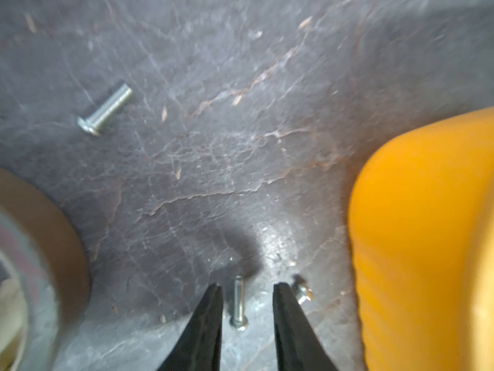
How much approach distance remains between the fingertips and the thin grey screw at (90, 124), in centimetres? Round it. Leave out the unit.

2

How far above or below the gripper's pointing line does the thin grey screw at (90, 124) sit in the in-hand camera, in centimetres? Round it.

7 up

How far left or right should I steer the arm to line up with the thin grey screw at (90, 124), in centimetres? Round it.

6 to the left

